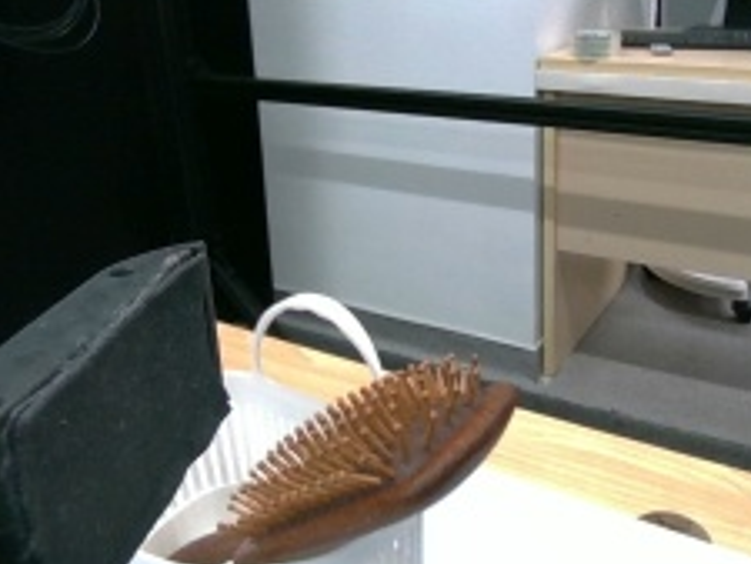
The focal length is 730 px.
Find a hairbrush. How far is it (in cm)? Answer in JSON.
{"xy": [388, 448], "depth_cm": 24.8}
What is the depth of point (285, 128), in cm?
179.8
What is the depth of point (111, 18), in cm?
149.0
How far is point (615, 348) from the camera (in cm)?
180.9
